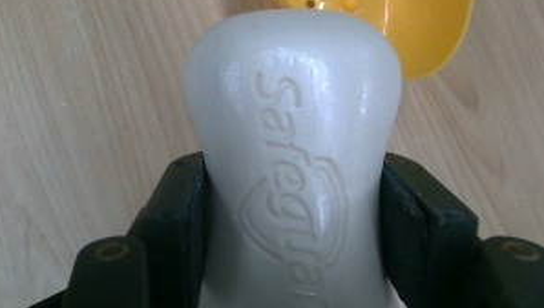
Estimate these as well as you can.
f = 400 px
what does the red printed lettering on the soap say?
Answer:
The lettering isn't printed in red, it's molded into the bar and reads Safeguard.
What's the z-distance of the spot @ <409, 0> from the camera? Tell me briefly.
Answer:
Its depth is about 6.0 inches.
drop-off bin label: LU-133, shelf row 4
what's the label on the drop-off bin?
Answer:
LU-133
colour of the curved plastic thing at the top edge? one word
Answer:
Yellow
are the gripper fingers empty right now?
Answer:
No, they're on either side of a bar of soap.
In three-dimensional space, how far apart are the spot @ <409, 0> and point <477, 68>? Tell me briefly.
Answer:
About 2.9 inches.
